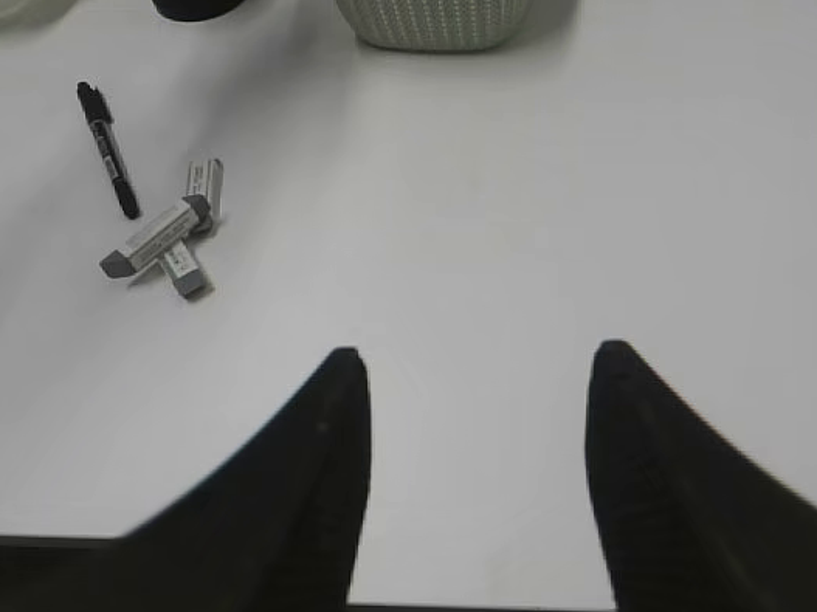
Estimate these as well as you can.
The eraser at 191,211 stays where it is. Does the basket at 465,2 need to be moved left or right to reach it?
left
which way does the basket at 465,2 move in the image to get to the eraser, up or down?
down
